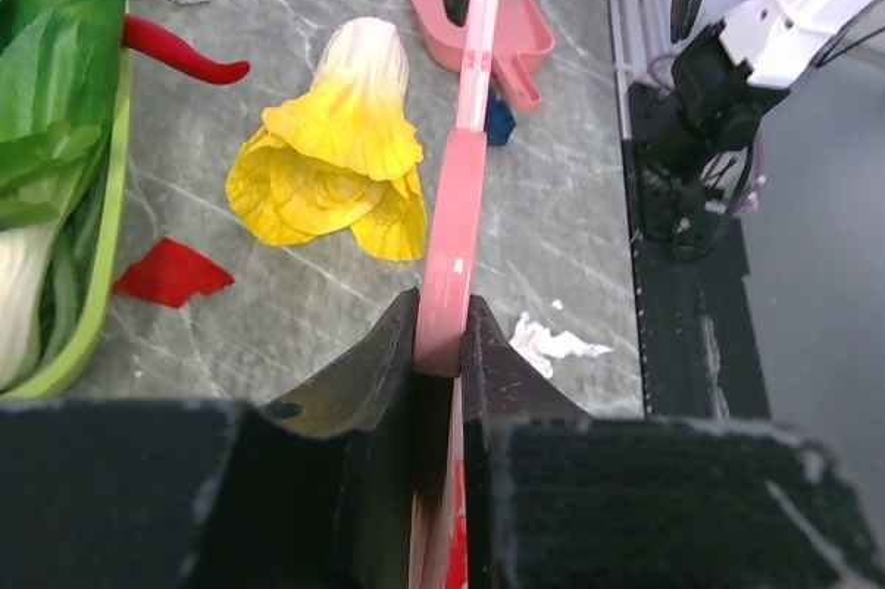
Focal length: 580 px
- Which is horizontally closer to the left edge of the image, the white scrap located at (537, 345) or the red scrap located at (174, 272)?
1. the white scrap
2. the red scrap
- 2
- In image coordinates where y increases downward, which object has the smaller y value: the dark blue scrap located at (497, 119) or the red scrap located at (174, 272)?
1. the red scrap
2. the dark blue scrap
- 2
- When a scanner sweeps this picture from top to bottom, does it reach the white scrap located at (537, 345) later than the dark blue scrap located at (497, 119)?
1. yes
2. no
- 1
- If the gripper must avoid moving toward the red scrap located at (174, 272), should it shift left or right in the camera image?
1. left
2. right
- 2
